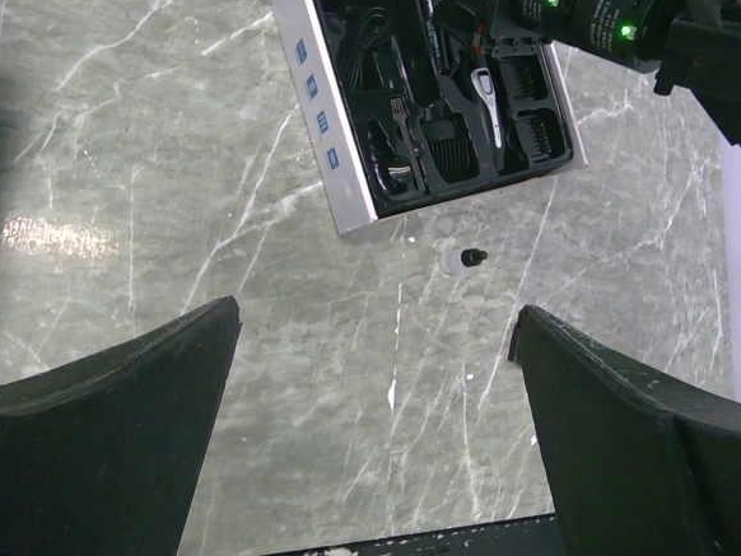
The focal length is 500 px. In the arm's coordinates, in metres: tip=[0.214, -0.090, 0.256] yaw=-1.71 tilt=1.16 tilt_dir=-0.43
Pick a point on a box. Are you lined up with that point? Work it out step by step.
Box: at (343, 8)
Spot straight below the gripper: (199, 332)
Error right in the image ≈ 0.093 m
Error up in the image ≈ 0.283 m
Image right, in the arm's axes = (cos(yaw), sin(yaw)) = (cos(-1.71), sin(-1.71)) = (-0.139, -0.990)
Image up, in the arm's axes = (-sin(yaw), cos(yaw)) = (0.990, -0.139)
Move = error right * image right + error up * image up = 0.093 * (-0.139, -0.990) + 0.283 * (0.990, -0.139) = (0.267, -0.131) m
New position = tip + move = (0.214, -0.090) + (0.267, -0.131) = (0.481, -0.221) m
Length of the move = sqrt(0.267^2 + (-0.131)^2) = 0.297 m
Lined up (within 0.02 m)? 0.297 >= 0.02, so no
